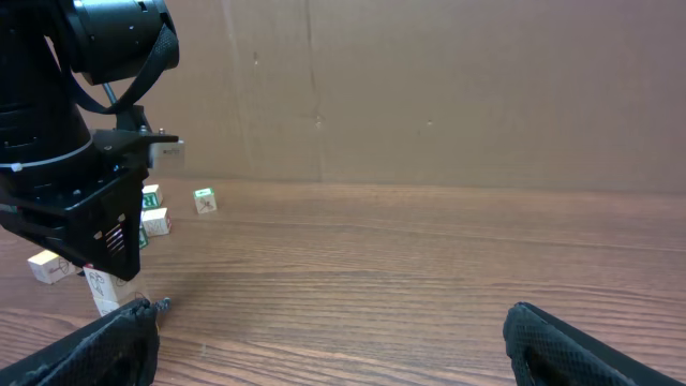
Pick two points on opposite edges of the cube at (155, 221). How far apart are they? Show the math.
Real size ≈ 4.0 cm
Edges: (154, 209), (158, 235)
Apparent size = sqrt((158 - 154)^2 + (235 - 209)^2) = 26 px
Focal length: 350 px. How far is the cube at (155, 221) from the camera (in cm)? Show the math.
Depth = focal length * real size / apparent size = 350 * 4.0 / 26 = 53.8 cm
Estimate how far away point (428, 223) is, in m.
0.504
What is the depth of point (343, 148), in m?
0.628
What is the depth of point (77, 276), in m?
0.430
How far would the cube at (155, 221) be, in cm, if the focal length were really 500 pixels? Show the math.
Depth = focal length * real size / apparent size = 500 * 4.0 / 26 = 76.9 cm
